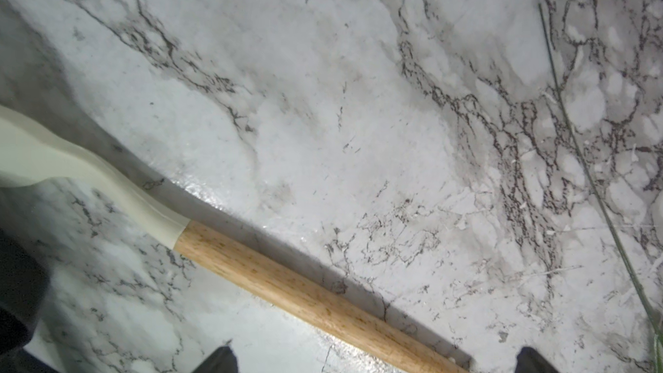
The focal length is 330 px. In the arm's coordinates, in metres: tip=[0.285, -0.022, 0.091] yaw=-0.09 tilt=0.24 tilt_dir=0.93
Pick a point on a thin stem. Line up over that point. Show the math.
Thin stem: at (569, 123)
Spot straight below the gripper: (349, 236)
Offset right in the image ~ 0.113 m
Offset up in the image ~ 0.053 m
Image right, in the arm's axes = (cos(yaw), sin(yaw)) = (cos(-0.09), sin(-0.09)) = (0.996, -0.090)
Image up, in the arm's axes = (-sin(yaw), cos(yaw)) = (0.090, 0.996)
Move = offset right * image right + offset up * image up = 0.113 * (0.996, -0.090) + 0.053 * (0.090, 0.996) = (0.117, 0.043) m
Target = tip + move = (0.285, -0.022) + (0.117, 0.043) = (0.402, 0.021) m
Length of the move = sqrt(0.117**2 + 0.043**2) = 0.125 m
Lined up before the move (within 0.02 m)? 0.125 >= 0.02, so no
